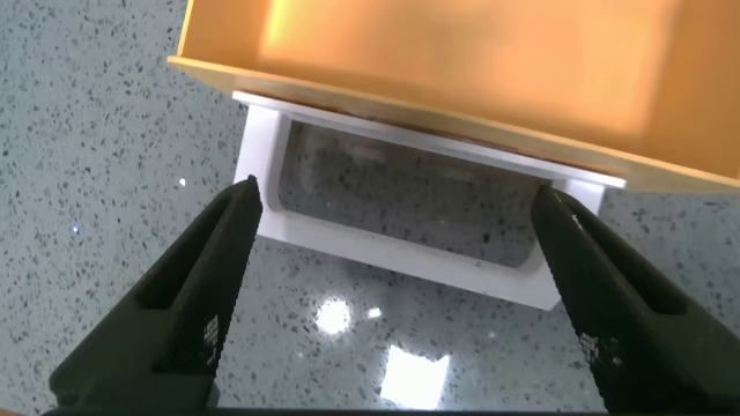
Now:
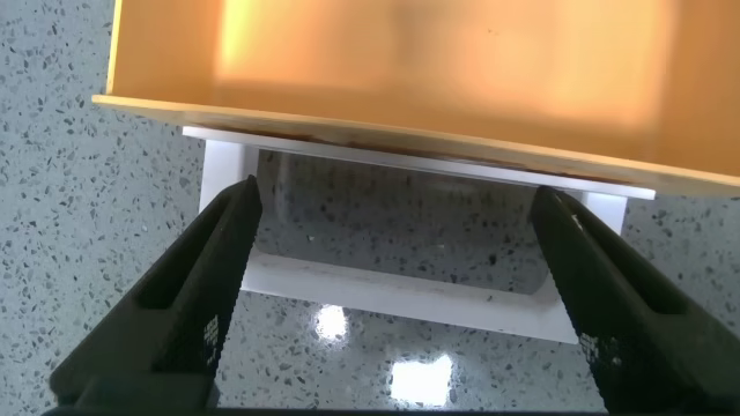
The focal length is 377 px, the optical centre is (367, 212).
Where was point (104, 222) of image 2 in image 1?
[149, 174]
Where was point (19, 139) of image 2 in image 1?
[83, 95]
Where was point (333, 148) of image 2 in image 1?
[357, 120]
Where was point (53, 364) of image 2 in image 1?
[92, 294]
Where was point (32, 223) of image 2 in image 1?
[87, 169]
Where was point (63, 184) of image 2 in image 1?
[117, 137]
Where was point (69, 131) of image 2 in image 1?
[127, 91]
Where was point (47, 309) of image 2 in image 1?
[92, 245]
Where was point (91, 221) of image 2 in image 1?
[138, 172]
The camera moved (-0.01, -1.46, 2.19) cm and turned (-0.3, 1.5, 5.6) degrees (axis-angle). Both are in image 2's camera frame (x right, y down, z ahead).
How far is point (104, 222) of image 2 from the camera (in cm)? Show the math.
Same point in image 1: (149, 174)
Lens distortion: small
With the camera's turn undone = (149, 174) rotated by (0.3, -1.5, -5.6) degrees = (133, 194)
Parallax in x = 133 − 104 = 29 px
Pixels from centre = 133 − 367 = -234 px
Depth = (focal length × move right − pixels from centre × move ahead) / parallax = (377 × (-0.01) − (-234) × 2.19) / 29 = (-3.77 − (-512.46)) / 29 = 508.69 / 29 = 17.5 cm
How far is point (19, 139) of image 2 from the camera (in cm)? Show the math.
Same point in image 1: (83, 95)
Lens distortion: small
With the camera's turn undone = (83, 95) rotated by (0.3, -1.5, -5.6) degrees = (56, 120)
Parallax in x = 56 − 19 = 37 px
Pixels from centre = 56 − 367 = -311 px
Depth = (focal length × move right − pixels from centre × move ahead) / parallax = (377 × (-0.01) − (-311) × 2.19) / 37 = (-3.77 − (-681.09)) / 37 = 677.32 / 37 = 18.3 cm
